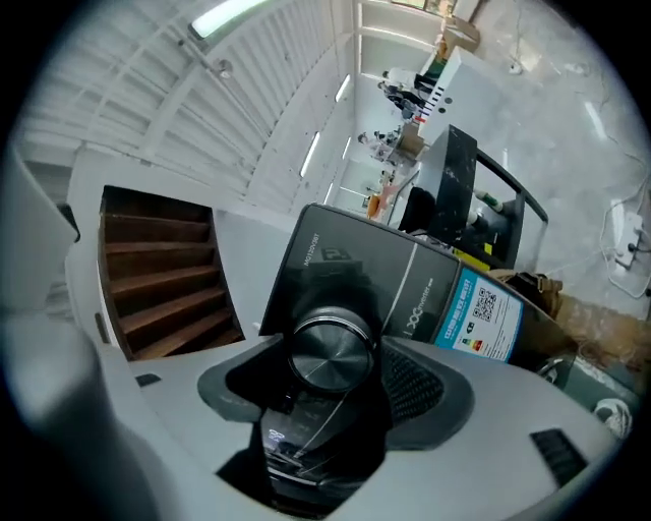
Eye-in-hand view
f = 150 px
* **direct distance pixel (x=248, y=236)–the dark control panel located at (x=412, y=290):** 1.97 metres
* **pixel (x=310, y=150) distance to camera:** 3.16 metres
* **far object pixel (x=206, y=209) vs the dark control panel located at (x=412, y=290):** Pixel (x=206, y=209)
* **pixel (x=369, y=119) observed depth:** 3.46 metres
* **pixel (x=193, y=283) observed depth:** 1.23 metres
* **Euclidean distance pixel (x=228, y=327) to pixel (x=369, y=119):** 5.74 metres
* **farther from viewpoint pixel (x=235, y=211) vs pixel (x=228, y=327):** Pixel (x=235, y=211)
